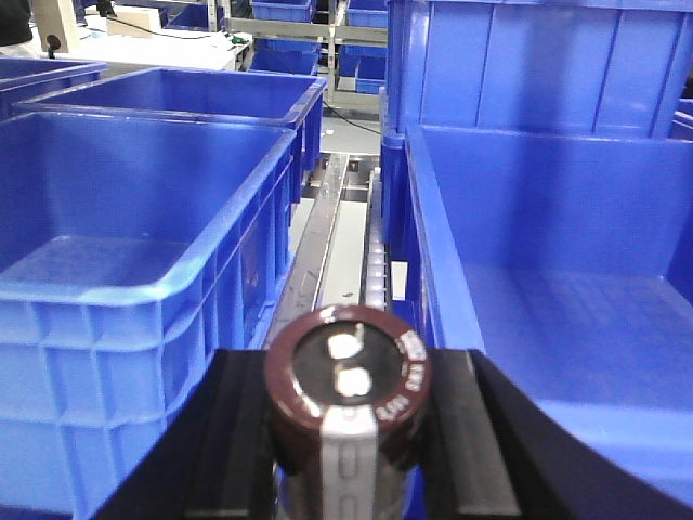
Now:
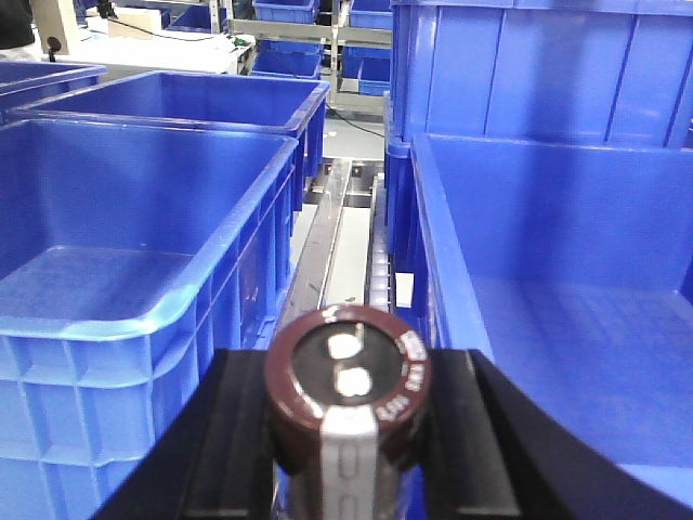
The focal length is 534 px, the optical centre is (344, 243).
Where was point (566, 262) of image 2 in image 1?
[556, 250]
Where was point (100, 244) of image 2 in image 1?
[103, 234]
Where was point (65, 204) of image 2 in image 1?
[70, 195]
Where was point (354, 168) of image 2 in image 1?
[351, 162]
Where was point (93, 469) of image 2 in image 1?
[107, 431]
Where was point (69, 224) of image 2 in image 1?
[74, 215]
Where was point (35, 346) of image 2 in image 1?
[54, 312]
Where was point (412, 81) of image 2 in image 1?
[406, 74]
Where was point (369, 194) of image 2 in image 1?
[366, 188]
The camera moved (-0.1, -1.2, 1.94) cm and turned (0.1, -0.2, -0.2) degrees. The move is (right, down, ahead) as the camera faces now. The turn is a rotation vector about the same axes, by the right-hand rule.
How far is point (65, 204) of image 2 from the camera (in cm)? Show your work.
Same point in image 1: (70, 195)
Lens distortion: small
Without the rotation = (70, 195) rotated by (-0.1, 0.2, 0.2) degrees = (73, 195)
Disparity in y = 195 - 204 = -9 px, too small to triangulate
Estimated depth: about 62.3 cm
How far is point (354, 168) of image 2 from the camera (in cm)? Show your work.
Same point in image 1: (351, 162)
Lens distortion: small
Without the rotation = (351, 162) rotated by (-0.1, 0.2, 0.2) degrees = (353, 163)
Disparity in y = 163 - 168 = -5 px, too small to triangulate
Estimated depth: about 107.0 cm
